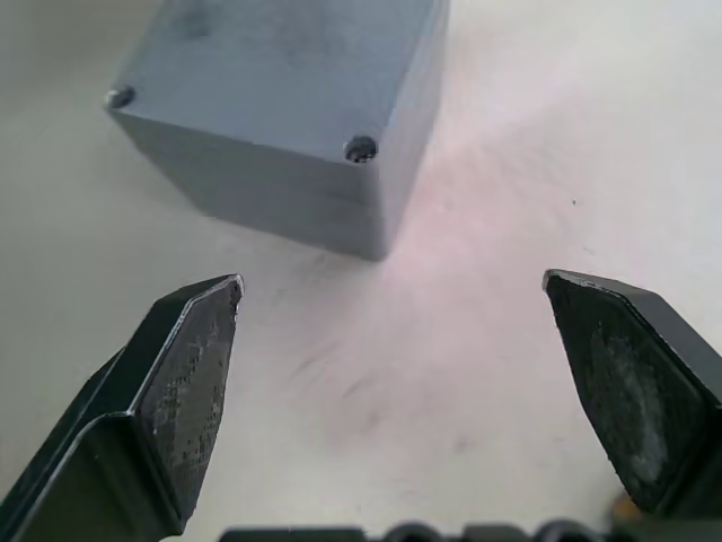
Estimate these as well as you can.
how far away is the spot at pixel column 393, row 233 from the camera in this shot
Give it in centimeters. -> 15.9 centimetres
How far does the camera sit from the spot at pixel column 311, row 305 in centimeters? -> 16.0 centimetres
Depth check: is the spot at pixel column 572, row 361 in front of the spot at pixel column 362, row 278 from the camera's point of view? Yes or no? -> Yes
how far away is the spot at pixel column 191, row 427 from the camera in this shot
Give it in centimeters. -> 7.2 centimetres
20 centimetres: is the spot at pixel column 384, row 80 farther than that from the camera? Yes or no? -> No
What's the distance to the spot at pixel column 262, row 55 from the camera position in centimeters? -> 11.9 centimetres
